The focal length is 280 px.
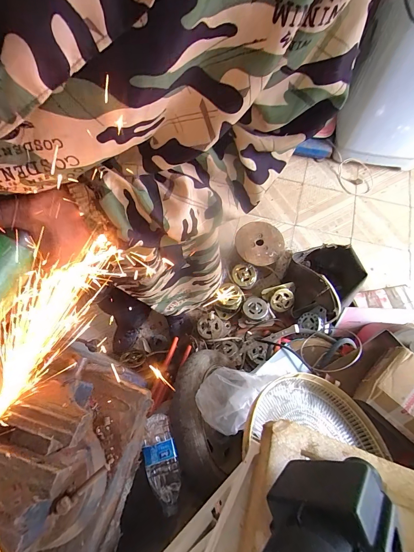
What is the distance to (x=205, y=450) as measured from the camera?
0.781m

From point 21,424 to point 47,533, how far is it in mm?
170

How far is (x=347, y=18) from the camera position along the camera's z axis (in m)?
0.249

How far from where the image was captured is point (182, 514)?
0.738 metres

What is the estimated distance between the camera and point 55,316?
331 mm

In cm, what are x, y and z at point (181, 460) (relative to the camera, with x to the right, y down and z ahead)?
(-7.2, 51.4, 77.9)

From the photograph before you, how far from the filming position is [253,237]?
1.354 meters

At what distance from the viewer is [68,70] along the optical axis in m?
0.173

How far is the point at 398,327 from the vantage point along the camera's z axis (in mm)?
1023

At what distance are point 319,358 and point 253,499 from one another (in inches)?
21.15

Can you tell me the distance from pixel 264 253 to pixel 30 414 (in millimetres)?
1152

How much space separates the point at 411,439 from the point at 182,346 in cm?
78.7

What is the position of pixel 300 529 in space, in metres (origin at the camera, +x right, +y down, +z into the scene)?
(0.112, 0.305, 0.337)

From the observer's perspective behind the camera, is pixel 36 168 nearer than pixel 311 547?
Yes

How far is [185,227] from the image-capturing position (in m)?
0.346

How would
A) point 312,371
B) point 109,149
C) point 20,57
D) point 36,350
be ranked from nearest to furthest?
point 20,57 → point 109,149 → point 36,350 → point 312,371

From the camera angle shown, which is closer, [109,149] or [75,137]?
[75,137]

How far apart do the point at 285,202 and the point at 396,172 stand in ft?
2.109

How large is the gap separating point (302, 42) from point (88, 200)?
0.786 feet

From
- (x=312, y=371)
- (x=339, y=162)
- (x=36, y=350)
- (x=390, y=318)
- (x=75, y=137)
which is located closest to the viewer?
(x=75, y=137)

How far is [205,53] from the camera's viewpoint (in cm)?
20.9

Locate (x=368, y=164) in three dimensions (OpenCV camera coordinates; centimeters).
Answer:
(96.0, -66.3, 166.6)

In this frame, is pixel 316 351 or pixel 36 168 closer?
pixel 36 168
